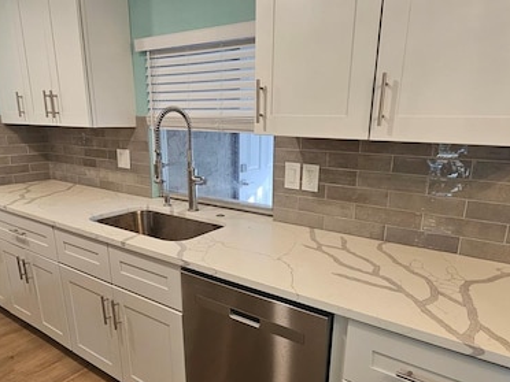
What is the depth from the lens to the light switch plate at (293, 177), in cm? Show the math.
Edges: (292, 162), (291, 189)
Real span across the view ≈ 13.1 cm
Span in the image = √((292 − 291)² + (189 − 162)²) = 27 px
Focal length ≈ 360 px
Depth = focal length × real span ÷ span in the image = 360 × 13.1 ÷ 27 = 174.7 cm
